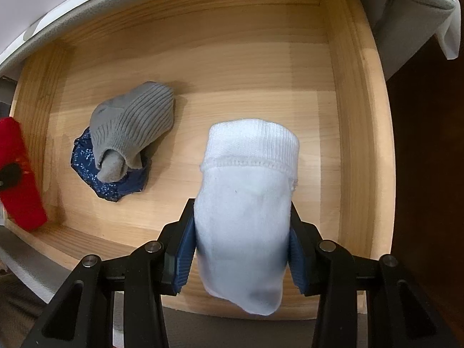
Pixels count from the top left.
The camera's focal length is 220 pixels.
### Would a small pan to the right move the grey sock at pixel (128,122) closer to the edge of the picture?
yes

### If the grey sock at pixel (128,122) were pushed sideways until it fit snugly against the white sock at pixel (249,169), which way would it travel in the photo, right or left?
right

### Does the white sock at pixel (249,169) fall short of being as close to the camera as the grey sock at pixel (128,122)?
no

